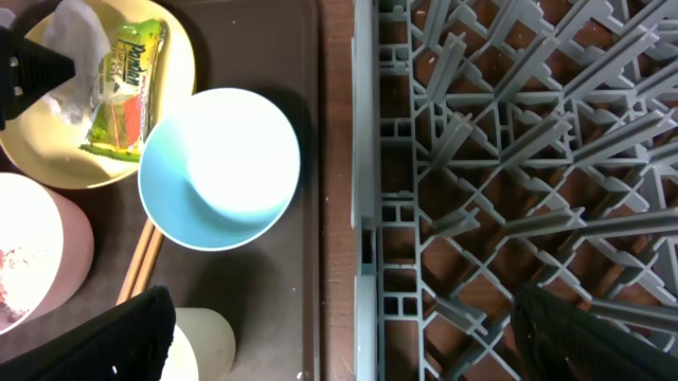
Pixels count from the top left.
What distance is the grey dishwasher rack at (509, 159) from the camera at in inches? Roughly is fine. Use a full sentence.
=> The grey dishwasher rack at (509, 159) sits 10 inches from the camera.
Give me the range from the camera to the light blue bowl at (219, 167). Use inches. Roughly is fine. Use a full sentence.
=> The camera sees the light blue bowl at (219, 167) at a depth of 11 inches.
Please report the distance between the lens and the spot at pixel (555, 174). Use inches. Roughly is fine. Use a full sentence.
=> Measured from the camera, the spot at pixel (555, 174) is 10 inches away.
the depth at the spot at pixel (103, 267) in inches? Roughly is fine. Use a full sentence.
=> In camera coordinates, the spot at pixel (103, 267) has a depth of 11 inches.
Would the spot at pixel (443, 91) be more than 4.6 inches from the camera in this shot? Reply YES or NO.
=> YES.
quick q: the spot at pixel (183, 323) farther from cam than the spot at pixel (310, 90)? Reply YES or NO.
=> NO.
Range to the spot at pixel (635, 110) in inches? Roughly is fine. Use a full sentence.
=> The spot at pixel (635, 110) lies at roughly 10 inches from the camera.
